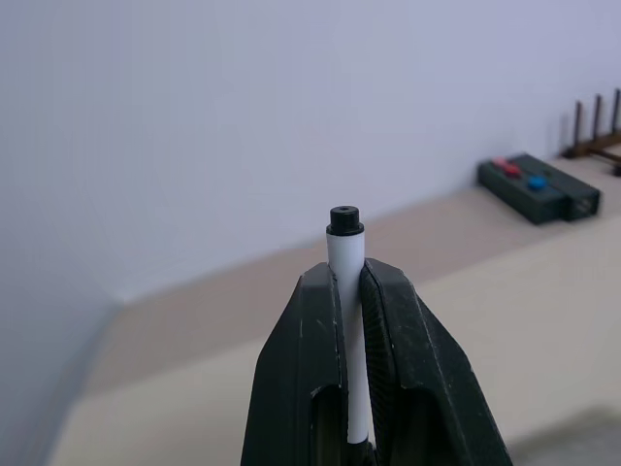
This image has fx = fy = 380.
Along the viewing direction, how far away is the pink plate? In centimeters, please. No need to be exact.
No pink plate in this image
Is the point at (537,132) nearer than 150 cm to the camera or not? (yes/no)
Yes
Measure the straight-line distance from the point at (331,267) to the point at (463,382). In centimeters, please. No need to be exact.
4 cm
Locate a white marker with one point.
(344,257)
